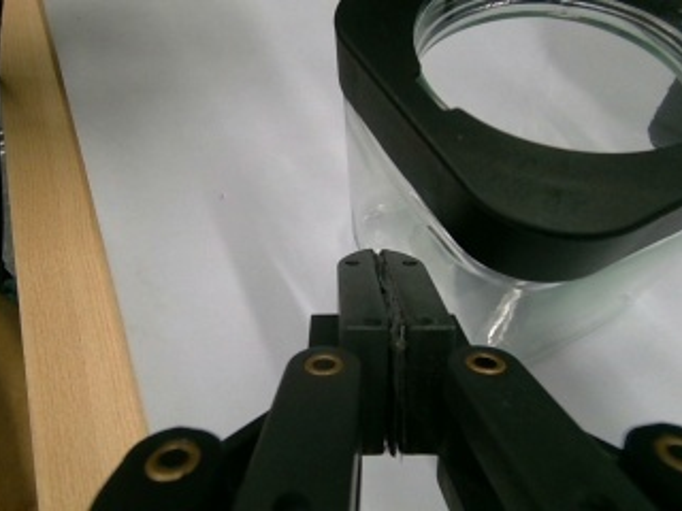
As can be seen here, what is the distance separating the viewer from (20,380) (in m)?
0.174

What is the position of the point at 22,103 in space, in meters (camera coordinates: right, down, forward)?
(-0.159, -0.076, 0.228)

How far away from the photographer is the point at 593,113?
7.10 inches

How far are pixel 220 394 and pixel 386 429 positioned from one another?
7.8 centimetres

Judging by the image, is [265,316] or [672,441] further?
[265,316]

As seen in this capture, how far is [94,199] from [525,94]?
0.177 metres

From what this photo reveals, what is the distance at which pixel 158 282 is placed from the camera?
16.0cm

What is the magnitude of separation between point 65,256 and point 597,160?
0.190 metres

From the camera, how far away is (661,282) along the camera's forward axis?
0.146 metres

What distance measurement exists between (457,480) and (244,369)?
9.1 centimetres

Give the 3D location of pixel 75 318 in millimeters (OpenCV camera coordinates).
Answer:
(-98, 23, 170)

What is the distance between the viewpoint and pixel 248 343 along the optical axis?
147 mm

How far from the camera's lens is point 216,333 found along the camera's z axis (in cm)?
15.0

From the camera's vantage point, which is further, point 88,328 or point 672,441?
point 88,328

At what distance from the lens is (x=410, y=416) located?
74 millimetres

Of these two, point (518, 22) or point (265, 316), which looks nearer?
point (265, 316)

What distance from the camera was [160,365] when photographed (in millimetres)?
146
